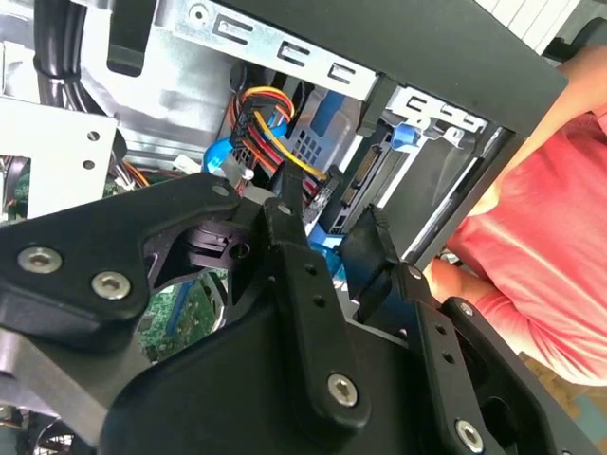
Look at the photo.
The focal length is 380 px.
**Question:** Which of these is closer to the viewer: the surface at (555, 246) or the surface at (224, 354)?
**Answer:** The surface at (224, 354).

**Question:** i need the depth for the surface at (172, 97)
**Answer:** 11.2 inches.

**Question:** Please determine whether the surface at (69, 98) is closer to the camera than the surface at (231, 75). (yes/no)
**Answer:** Yes.

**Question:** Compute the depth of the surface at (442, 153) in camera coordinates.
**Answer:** 9.8 inches.

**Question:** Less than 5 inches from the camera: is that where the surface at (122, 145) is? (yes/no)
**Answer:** No.

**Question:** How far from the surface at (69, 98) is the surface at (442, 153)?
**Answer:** 8.3 inches.

